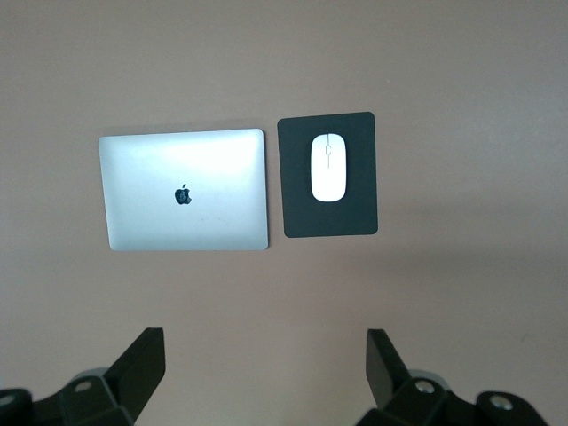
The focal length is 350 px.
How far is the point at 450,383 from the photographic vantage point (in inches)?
24.78

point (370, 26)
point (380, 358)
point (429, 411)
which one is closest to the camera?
point (429, 411)

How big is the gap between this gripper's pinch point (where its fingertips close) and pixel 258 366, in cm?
54.8

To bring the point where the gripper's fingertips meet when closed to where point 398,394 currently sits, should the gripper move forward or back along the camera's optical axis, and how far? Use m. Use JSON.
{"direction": "back", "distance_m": 0.060}

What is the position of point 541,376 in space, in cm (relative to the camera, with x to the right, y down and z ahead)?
(45.7, 28.6, 61.1)

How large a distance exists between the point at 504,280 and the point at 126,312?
2.301 ft

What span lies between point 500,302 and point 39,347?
0.897 meters

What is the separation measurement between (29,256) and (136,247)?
0.743 ft

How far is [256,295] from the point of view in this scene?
2.098 feet

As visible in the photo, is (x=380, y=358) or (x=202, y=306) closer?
(x=380, y=358)

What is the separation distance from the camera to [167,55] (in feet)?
1.941

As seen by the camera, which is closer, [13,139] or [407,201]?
[407,201]

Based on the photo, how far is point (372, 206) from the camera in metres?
0.595

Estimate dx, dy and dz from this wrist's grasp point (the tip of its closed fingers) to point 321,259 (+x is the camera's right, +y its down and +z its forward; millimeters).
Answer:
(73, 14, 454)

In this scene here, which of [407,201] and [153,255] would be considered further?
[153,255]

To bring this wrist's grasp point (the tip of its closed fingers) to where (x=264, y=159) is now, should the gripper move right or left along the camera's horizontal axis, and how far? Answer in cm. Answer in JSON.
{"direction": "left", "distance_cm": 2.7}

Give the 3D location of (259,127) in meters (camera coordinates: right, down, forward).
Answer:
(-0.047, -0.154, 0.594)

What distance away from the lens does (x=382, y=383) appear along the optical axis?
0.128 m

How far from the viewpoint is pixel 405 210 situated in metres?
0.592

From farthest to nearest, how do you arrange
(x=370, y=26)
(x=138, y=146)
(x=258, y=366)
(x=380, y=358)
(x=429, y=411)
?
1. (x=258, y=366)
2. (x=138, y=146)
3. (x=370, y=26)
4. (x=380, y=358)
5. (x=429, y=411)

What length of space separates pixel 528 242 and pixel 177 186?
2.020 ft

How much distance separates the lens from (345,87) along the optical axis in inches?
22.51

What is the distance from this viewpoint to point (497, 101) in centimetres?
55.3

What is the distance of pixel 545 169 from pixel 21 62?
0.929 meters

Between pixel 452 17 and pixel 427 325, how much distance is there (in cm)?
51.9

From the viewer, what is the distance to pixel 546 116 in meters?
0.549

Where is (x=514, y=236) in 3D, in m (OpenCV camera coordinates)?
(0.388, 0.034, 0.581)
